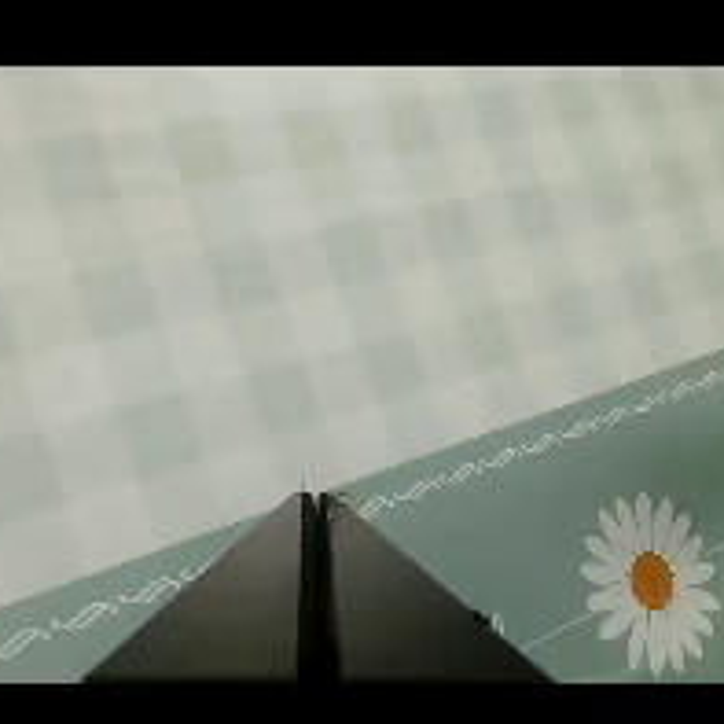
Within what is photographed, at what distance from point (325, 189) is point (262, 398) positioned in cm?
14.4

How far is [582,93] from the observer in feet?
2.240

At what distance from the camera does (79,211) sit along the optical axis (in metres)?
0.477

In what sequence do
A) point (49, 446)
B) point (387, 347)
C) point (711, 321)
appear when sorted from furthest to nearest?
point (711, 321)
point (387, 347)
point (49, 446)

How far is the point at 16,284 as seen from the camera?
0.452 m

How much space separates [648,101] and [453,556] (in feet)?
1.352

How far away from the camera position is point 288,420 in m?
0.501

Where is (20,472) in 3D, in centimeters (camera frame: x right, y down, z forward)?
(-16.9, 5.4, 42.8)

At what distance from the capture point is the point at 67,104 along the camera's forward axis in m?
0.490

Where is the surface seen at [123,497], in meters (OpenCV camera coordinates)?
(-0.123, 0.070, 0.447)

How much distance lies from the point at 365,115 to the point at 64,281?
0.232 metres

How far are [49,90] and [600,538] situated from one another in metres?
0.434

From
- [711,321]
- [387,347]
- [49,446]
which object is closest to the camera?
[49,446]

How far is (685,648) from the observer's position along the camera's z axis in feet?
1.929

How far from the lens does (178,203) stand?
505 mm

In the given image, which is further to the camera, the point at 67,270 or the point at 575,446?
the point at 575,446

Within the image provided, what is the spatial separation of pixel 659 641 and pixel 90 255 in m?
0.431

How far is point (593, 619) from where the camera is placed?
1.838 feet

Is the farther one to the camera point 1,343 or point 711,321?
point 711,321

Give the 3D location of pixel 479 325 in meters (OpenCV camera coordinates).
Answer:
(0.077, -0.024, 0.581)

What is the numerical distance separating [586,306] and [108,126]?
341 millimetres

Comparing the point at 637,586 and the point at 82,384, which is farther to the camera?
the point at 637,586

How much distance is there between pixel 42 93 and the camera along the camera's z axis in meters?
0.485
